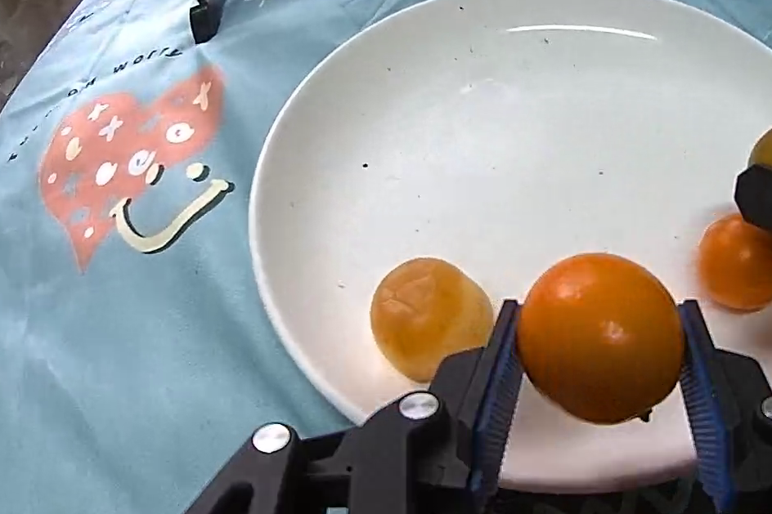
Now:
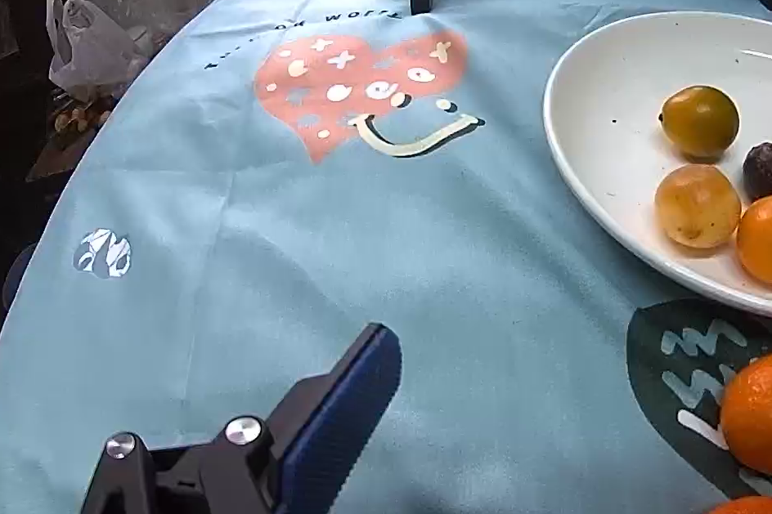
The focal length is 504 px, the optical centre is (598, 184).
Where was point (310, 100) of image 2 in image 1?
[81, 188]
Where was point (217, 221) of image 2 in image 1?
[22, 351]
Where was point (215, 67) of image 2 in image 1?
[15, 158]
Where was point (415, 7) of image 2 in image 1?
[196, 37]
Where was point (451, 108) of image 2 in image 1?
[202, 174]
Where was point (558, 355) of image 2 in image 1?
hidden
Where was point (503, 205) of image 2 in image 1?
[233, 311]
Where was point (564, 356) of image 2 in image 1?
hidden
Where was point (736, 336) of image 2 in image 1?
hidden
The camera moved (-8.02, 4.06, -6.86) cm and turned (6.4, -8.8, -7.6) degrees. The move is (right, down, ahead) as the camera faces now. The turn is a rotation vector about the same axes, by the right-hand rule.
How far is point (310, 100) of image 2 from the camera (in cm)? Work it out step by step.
Match in image 1: (81, 188)
Lens distortion: too large to triangulate
Depth by eye ≈ 28.2 cm
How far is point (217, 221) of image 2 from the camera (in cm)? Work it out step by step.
Match in image 1: (22, 351)
Lens distortion: too large to triangulate
Depth by eye ≈ 21.0 cm
